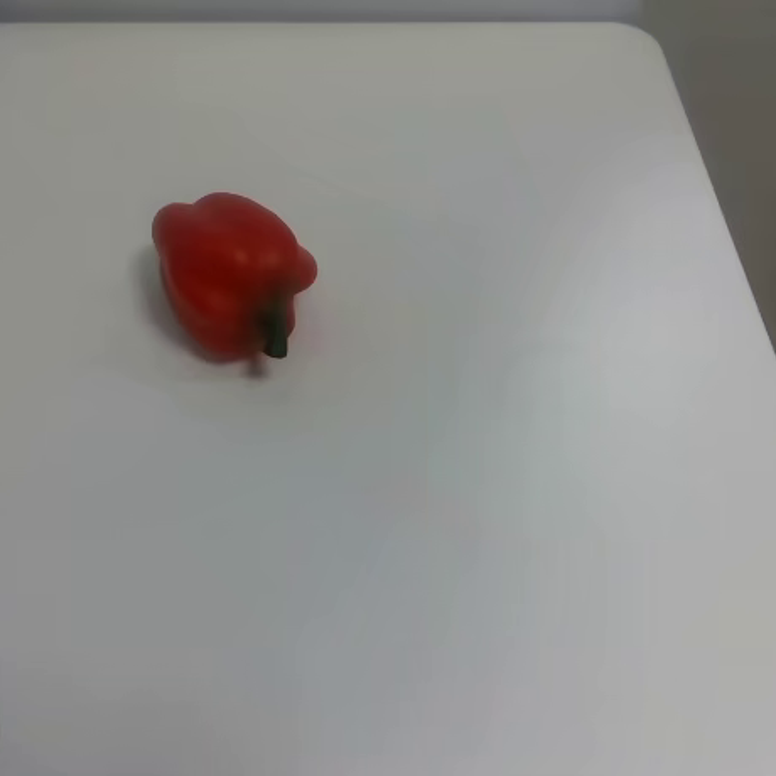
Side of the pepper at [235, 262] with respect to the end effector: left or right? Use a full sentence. The pepper at [235, 262] lies to the gripper's left.
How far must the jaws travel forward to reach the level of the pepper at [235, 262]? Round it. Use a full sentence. For the fingertips to be even with the pepper at [235, 262], the arm must advance 30 centimetres.
